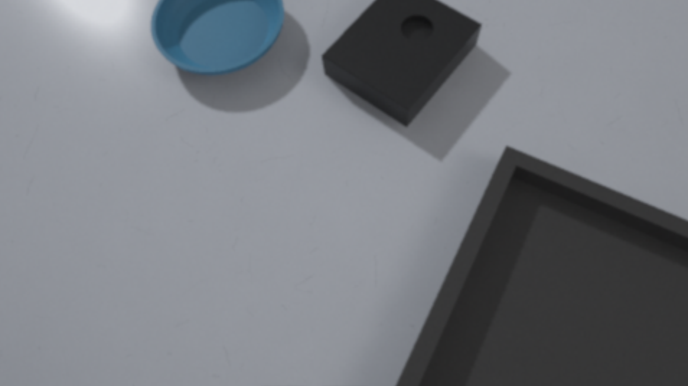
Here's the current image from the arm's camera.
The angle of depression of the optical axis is 68°.
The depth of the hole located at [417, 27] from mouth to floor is 0.4 centimeters.
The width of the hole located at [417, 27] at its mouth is 1.6 centimeters.
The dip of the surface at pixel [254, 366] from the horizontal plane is 0°.
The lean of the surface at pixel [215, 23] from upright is 90°.
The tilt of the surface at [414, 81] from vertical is 90°.
